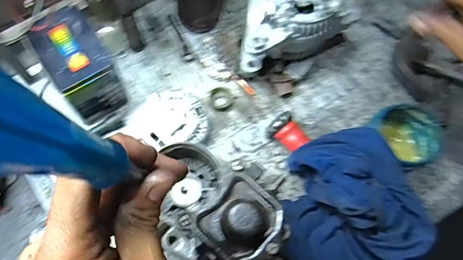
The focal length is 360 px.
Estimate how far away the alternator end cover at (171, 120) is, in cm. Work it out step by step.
Edge pixels: (123, 129), (208, 114)
Real size ~ 13.9 cm
Apparent size = sqrt((208 - 123)**2 + (129 - 114)**2) = 86 px
Distance = focal length * real size / apparent size = 360 * 13.9 / 86 = 58.2 cm
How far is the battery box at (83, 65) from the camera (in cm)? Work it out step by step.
Edge pixels: (48, 13), (111, 114)
Real size ~ 18.7 cm
Apparent size = sqrt((111 - 48)**2 + (114 - 13)**2) = 119 px
Distance = focal length * real size / apparent size = 360 * 18.7 / 119 = 56.6 cm
